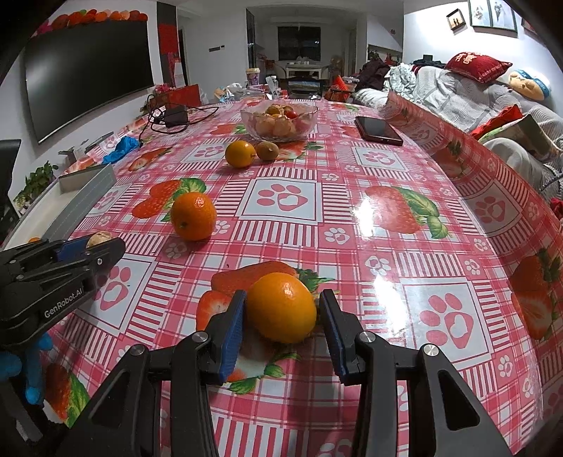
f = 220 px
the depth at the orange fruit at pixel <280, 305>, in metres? Approx. 0.097 m
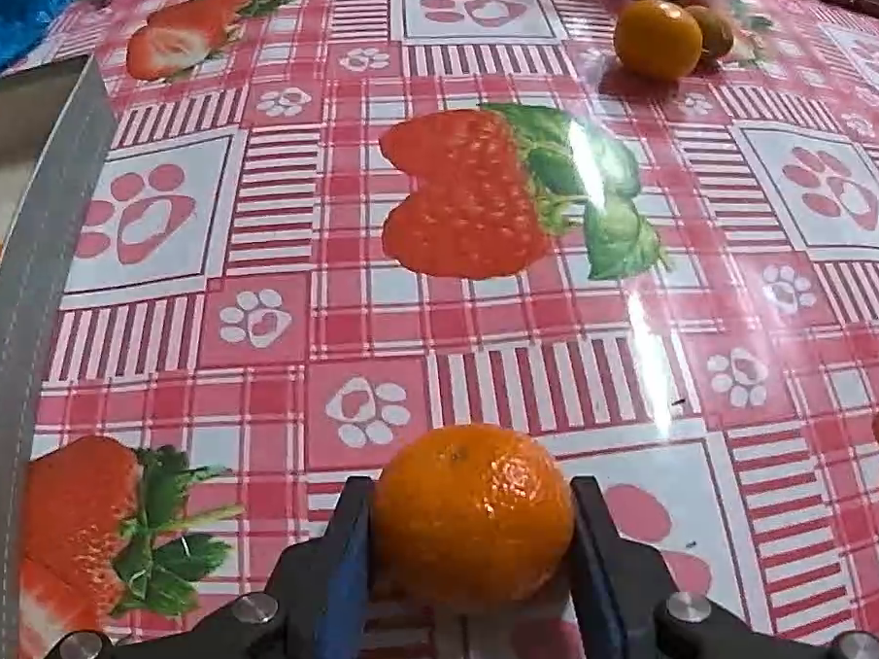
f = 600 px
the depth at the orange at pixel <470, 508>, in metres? Approx. 0.099 m
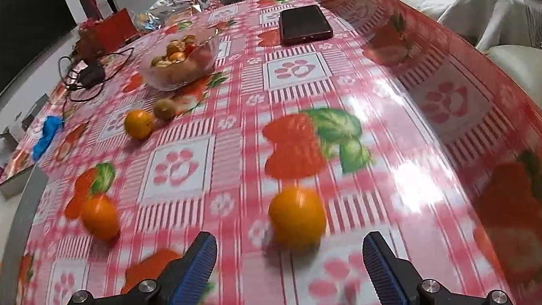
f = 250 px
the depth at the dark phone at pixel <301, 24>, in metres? Approx. 0.354 m
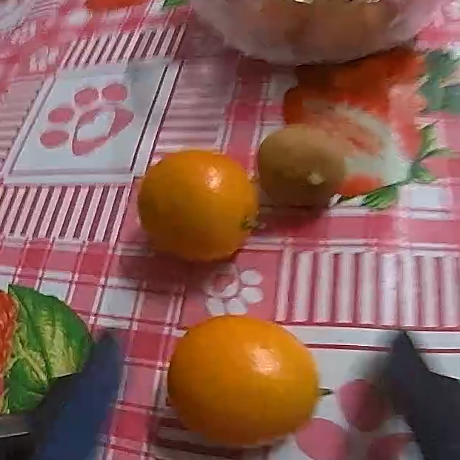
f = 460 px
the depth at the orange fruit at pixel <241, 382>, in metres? Approx. 0.097 m
